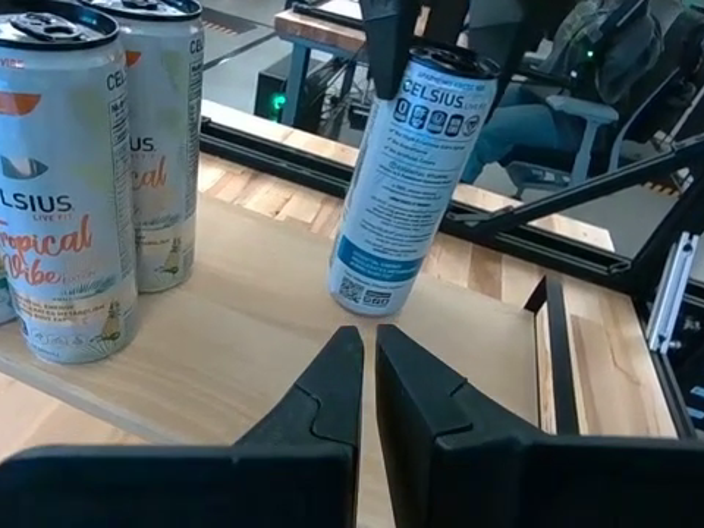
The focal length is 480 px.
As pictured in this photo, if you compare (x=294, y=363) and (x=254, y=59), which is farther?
(x=254, y=59)

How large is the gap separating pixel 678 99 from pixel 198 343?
7.205 ft

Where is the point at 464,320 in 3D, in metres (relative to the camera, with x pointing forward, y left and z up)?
(0.334, -0.077, -0.039)

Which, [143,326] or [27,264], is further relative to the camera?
[143,326]

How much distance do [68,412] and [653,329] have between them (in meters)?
0.649

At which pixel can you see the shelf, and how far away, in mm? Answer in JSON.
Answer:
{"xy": [214, 307], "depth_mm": 285}

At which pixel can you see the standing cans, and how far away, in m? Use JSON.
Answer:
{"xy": [40, 175], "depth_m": 0.163}

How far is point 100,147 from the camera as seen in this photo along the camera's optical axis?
0.559 ft

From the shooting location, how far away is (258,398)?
0.792 feet

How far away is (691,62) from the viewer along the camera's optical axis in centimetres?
183.1

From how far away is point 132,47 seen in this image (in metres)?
0.192

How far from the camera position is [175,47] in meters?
0.204

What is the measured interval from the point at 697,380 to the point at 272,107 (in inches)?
75.41

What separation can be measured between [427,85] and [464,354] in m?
0.167

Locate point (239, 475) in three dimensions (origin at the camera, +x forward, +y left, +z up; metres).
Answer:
(0.035, 0.008, -0.016)

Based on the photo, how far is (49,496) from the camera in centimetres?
3.5

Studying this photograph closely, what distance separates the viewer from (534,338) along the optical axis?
0.334 m

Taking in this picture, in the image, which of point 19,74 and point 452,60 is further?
point 452,60

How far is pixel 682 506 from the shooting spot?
0.038 meters
